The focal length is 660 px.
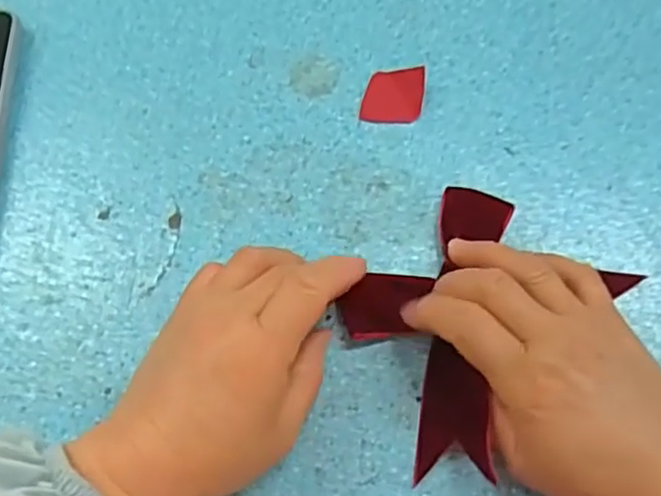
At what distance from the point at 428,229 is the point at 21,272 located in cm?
21.5

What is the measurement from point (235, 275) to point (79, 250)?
0.103 m

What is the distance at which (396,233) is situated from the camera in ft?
1.165

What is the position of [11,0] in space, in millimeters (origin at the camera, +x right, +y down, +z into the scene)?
(-196, -152, 407)

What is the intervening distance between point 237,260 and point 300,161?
8.8 centimetres

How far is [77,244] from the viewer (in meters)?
0.352

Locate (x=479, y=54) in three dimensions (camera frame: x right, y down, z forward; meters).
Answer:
(0.090, -0.116, 0.399)

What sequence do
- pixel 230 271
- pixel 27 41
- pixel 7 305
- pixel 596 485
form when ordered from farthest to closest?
pixel 27 41 → pixel 7 305 → pixel 230 271 → pixel 596 485

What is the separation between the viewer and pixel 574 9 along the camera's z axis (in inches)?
16.15

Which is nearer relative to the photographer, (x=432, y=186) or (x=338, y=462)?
(x=338, y=462)

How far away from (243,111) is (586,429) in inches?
9.65

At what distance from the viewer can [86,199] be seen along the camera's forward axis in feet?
1.185

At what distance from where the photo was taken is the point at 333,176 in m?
0.368

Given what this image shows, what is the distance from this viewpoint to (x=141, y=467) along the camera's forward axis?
10.26 inches

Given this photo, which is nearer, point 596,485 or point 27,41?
point 596,485

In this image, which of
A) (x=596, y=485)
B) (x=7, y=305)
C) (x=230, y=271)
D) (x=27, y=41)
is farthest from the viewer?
(x=27, y=41)

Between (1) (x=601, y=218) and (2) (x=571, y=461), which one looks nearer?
(2) (x=571, y=461)

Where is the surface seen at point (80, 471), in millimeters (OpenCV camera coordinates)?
(-98, 88, 260)

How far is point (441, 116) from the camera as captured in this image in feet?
1.252

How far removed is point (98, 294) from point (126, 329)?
2.4 centimetres

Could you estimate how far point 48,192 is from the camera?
363 mm

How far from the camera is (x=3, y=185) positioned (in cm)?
36.5

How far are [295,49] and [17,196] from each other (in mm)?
179
